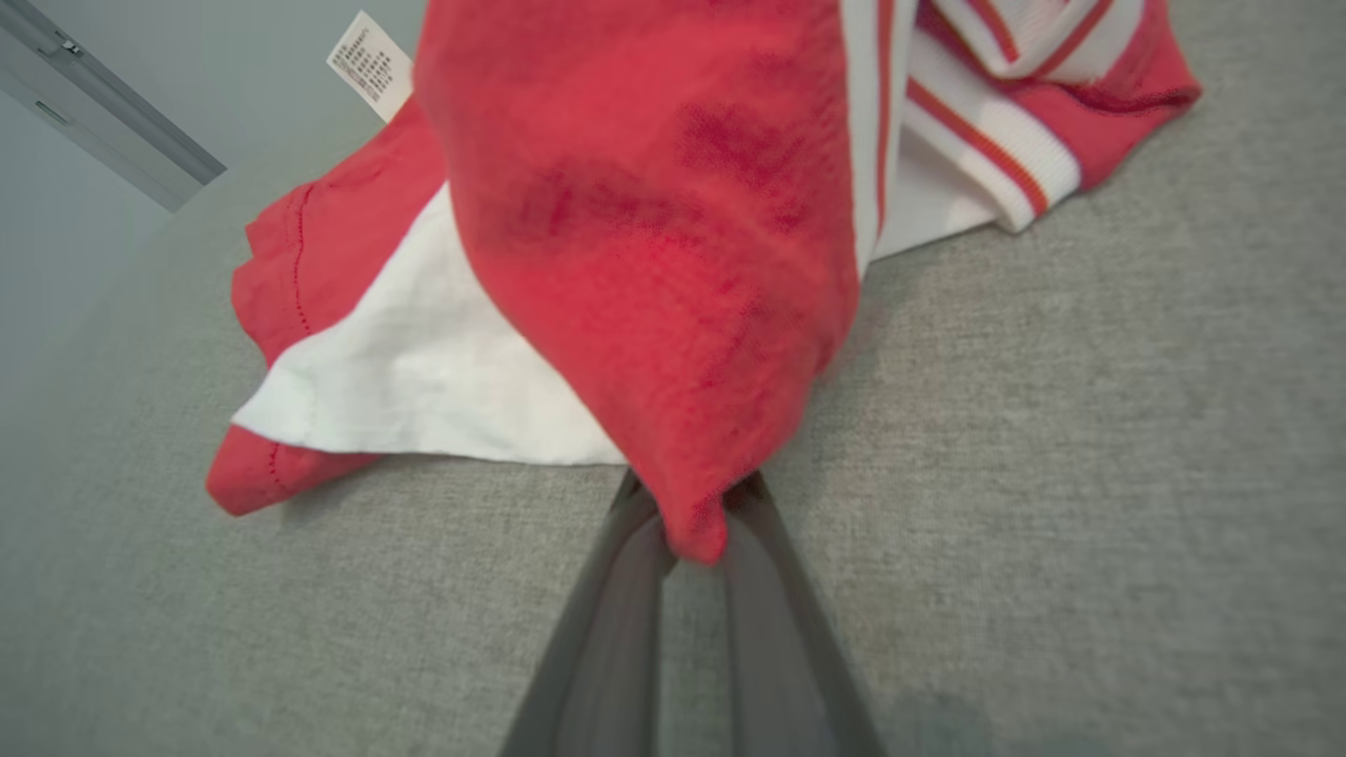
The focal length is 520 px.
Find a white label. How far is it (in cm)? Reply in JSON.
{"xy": [366, 59], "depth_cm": 19.2}
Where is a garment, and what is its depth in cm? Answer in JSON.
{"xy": [689, 187], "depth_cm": 6.4}
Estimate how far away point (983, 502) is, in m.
0.083
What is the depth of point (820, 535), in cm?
9.0
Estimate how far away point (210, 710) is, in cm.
12.6
